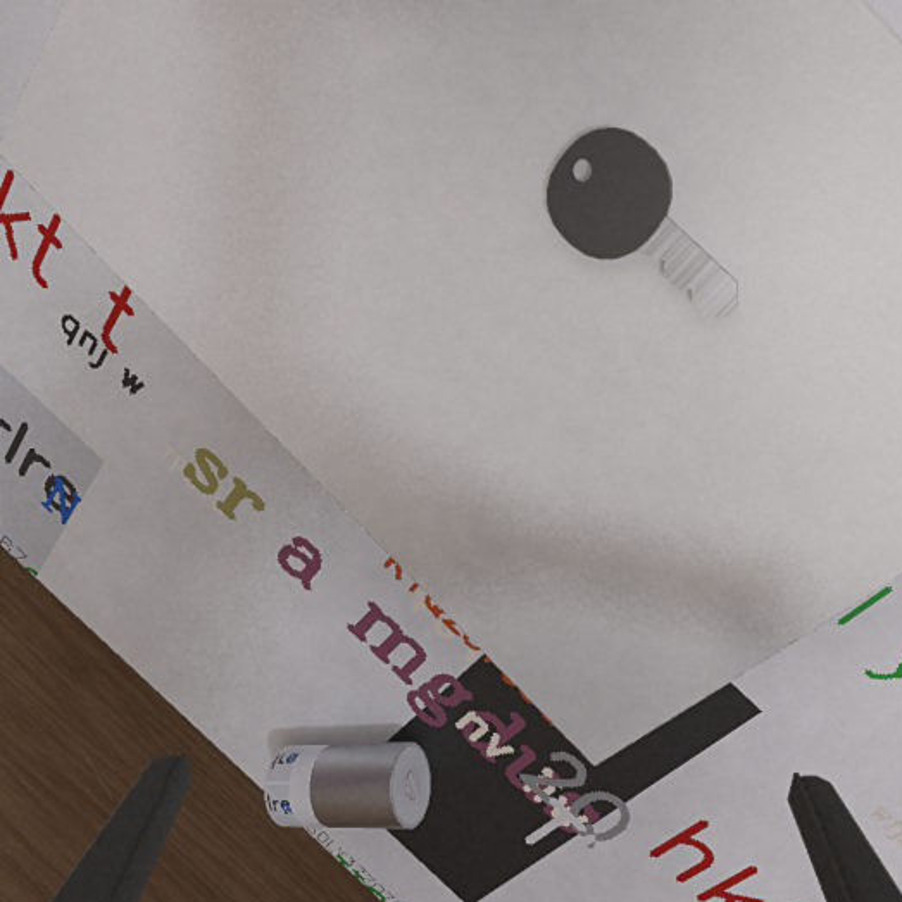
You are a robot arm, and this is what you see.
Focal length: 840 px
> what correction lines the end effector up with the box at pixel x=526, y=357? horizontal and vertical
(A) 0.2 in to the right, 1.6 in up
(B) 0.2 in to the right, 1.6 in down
(A) 0.2 in to the right, 1.6 in up
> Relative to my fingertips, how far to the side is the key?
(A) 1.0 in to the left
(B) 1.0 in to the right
(B) 1.0 in to the right
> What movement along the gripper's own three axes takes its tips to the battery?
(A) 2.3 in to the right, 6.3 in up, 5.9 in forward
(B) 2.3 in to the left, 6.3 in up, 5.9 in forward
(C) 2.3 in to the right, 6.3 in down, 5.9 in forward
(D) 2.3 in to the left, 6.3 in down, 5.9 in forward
(D) 2.3 in to the left, 6.3 in down, 5.9 in forward
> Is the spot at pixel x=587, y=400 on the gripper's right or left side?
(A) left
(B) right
(B) right
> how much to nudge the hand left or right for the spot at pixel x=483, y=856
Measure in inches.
0.2 in to the left
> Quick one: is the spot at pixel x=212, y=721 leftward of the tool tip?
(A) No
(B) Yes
(B) Yes
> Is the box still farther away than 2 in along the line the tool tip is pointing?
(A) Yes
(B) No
(A) Yes
